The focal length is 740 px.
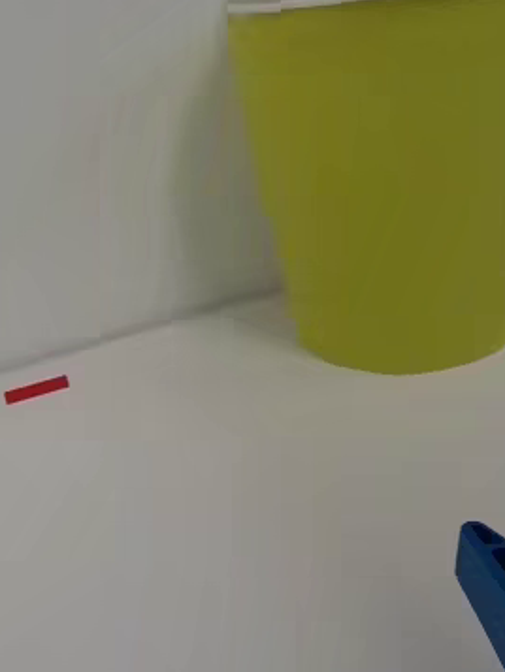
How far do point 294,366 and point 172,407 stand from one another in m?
0.088

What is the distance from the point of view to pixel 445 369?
478mm

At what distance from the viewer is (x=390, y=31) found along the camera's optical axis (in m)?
0.362

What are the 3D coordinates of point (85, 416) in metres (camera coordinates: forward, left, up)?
(0.484, 0.111, -0.054)

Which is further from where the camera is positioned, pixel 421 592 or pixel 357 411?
pixel 357 411

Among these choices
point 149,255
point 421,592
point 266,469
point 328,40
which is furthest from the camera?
point 149,255

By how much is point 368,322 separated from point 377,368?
1.36 inches

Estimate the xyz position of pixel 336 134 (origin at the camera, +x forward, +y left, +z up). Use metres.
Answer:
(0.404, -0.045, 0.108)

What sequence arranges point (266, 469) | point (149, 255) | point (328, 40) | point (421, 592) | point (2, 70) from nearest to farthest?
point (421, 592), point (328, 40), point (266, 469), point (2, 70), point (149, 255)

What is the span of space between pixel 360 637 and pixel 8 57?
39.5 centimetres

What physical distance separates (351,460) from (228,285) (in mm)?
222

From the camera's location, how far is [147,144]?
51.9 cm

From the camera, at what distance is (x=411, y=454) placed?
41.0cm

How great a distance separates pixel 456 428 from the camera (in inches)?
16.73

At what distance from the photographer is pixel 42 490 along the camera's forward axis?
1.384 ft

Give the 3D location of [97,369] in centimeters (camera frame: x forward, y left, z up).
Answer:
(53.6, 11.4, -2.5)

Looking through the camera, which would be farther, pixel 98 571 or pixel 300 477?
pixel 300 477

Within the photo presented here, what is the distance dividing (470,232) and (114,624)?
0.282m

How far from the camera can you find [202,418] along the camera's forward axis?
1.526 ft

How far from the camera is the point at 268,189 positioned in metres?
0.479

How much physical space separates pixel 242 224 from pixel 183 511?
25.6cm

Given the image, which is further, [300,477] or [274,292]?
[274,292]

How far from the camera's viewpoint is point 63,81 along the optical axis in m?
0.481
